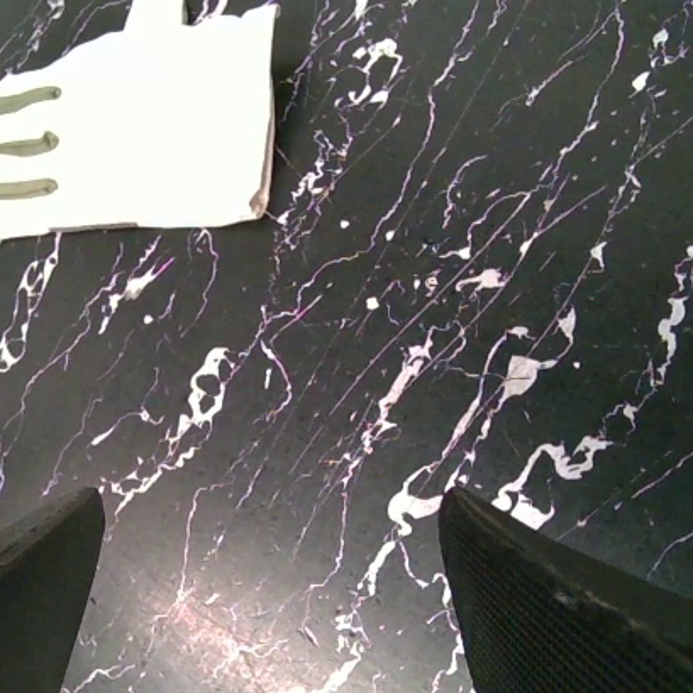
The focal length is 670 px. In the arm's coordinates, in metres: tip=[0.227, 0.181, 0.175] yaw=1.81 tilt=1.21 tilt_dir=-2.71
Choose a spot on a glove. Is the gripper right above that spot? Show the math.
Glove: pixel (143, 127)
Where the gripper would land: (438, 558)
Offset right in the picture ~ -0.160 m
Offset up in the picture ~ 0.262 m
Picture right, in the arm's axes = (cos(yaw), sin(yaw)) = (cos(1.81), sin(1.81)) = (-0.237, 0.972)
Picture up, in the arm's axes = (-sin(yaw), cos(yaw)) = (-0.972, -0.237)
Move = offset right * picture right + offset up * picture up = -0.160 * (-0.237, 0.972) + 0.262 * (-0.972, -0.237) = (-0.217, -0.218) m
Target = tip + move = (0.227, 0.181) + (-0.217, -0.218) = (0.010, -0.037) m
Length of the move = sqrt((-0.217)**2 + (-0.218)**2) = 0.308 m
Lined up (within 0.02 m)? 0.308 >= 0.02, so no
